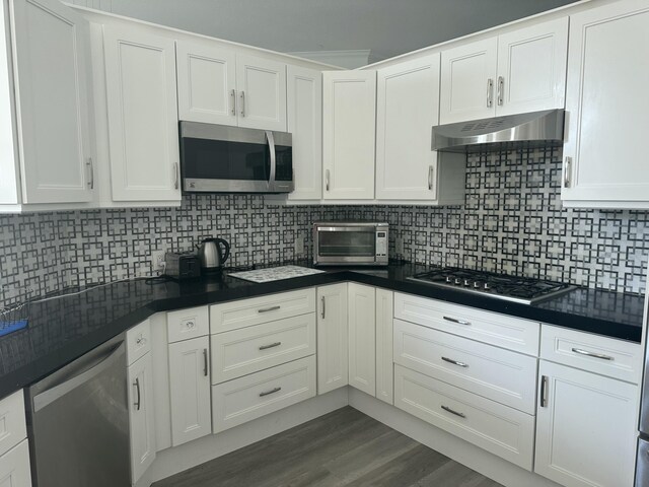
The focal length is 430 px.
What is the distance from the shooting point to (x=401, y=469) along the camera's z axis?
228 cm

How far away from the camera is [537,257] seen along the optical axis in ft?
7.95

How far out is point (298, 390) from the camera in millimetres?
2598

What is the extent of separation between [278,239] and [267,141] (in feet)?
2.57

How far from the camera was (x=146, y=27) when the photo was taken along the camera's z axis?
7.32ft

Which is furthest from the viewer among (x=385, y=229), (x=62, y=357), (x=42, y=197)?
(x=385, y=229)

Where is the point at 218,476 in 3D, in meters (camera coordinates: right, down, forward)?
(-0.54, 1.19, 2.22)

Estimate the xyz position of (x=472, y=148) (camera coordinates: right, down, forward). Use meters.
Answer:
(0.86, -0.55, 2.52)

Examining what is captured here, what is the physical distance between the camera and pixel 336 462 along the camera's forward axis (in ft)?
7.67

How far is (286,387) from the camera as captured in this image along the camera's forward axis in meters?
2.54

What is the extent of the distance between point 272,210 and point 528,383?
191cm

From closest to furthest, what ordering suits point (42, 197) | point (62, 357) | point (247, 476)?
point (62, 357) < point (42, 197) < point (247, 476)

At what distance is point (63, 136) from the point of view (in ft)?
5.98

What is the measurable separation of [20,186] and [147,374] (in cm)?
95

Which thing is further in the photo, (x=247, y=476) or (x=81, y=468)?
(x=247, y=476)

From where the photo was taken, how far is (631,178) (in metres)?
1.81

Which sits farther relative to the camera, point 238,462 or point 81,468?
point 238,462

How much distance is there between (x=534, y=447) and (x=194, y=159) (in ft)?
7.13

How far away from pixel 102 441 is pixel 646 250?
8.12 ft

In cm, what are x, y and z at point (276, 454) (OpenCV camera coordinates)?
(-27, 117, 242)

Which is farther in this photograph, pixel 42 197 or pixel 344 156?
pixel 344 156

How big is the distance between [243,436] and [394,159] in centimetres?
189

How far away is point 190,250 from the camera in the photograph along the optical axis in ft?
8.86
